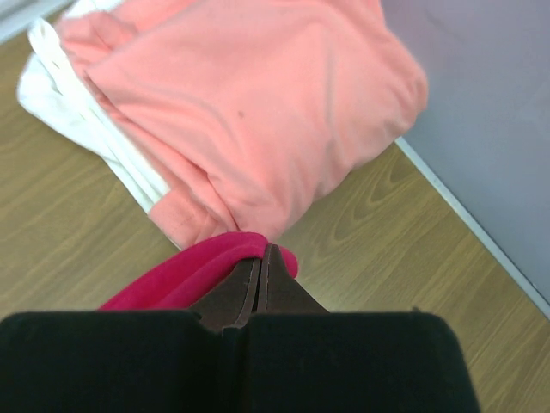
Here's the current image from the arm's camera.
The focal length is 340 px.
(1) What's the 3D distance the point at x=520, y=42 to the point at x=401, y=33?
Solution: The point at x=520, y=42 and the point at x=401, y=33 are 0.092 m apart.
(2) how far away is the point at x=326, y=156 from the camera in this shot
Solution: The range from the camera to the point at x=326, y=156 is 0.233 m.
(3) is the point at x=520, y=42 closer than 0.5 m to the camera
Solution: yes
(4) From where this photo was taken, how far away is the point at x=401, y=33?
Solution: The point at x=401, y=33 sits 0.286 m from the camera.
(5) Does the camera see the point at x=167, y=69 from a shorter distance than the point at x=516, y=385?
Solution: yes
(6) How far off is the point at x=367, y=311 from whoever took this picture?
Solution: The distance from the camera to the point at x=367, y=311 is 0.303 m.
